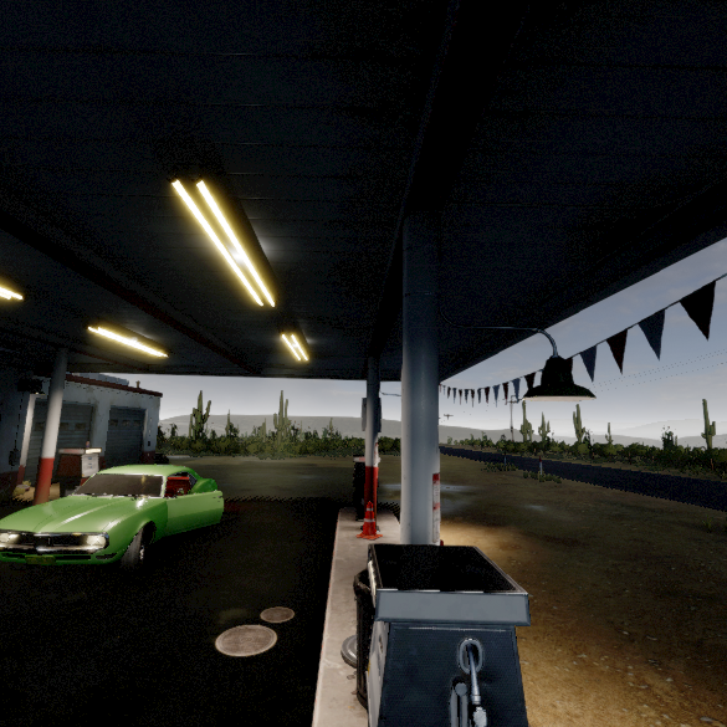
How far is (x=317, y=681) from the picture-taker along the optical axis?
12.3 feet

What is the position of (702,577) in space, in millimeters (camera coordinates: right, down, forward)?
(5409, 3418, 6508)

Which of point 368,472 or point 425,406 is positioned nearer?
point 425,406

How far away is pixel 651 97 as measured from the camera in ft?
7.65

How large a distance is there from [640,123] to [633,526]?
10.6 m

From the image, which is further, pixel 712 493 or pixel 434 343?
pixel 712 493

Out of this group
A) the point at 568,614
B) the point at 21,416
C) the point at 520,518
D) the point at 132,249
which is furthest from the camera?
the point at 21,416

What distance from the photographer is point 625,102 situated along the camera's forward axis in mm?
2367

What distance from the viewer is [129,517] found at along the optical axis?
6.15 m

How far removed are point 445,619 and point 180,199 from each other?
11.7 feet

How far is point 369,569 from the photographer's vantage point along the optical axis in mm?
2189

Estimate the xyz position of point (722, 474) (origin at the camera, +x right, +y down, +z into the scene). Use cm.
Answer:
(2090, 646, 2387)

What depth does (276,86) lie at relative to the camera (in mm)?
2258

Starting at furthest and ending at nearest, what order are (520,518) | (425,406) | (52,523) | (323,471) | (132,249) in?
(323,471)
(520,518)
(52,523)
(132,249)
(425,406)

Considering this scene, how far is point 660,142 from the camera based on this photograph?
268cm

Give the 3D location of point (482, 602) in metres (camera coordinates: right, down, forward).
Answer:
(0.50, 1.00, 1.67)

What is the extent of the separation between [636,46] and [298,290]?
167 inches

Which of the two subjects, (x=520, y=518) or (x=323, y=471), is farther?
(x=323, y=471)

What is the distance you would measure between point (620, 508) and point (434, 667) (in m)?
13.6

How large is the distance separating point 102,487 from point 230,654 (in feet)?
16.2

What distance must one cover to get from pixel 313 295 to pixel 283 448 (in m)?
44.0

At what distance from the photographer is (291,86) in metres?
2.26

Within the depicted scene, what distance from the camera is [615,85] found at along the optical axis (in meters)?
2.25
